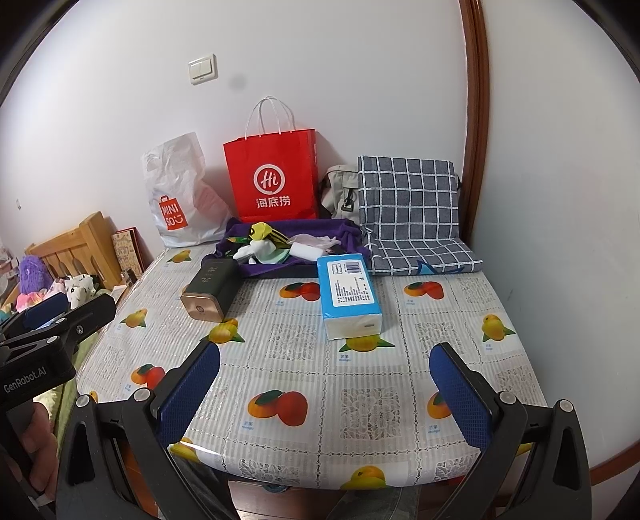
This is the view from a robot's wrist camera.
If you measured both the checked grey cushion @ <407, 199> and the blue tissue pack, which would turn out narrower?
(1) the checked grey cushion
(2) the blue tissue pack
(2)
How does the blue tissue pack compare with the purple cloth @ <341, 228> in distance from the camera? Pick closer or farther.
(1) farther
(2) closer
(2)
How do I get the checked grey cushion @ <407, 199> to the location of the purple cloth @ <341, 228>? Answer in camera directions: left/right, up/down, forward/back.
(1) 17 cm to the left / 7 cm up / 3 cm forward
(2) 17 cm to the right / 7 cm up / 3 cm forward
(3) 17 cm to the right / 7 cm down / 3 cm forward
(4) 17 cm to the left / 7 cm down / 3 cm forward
(4)
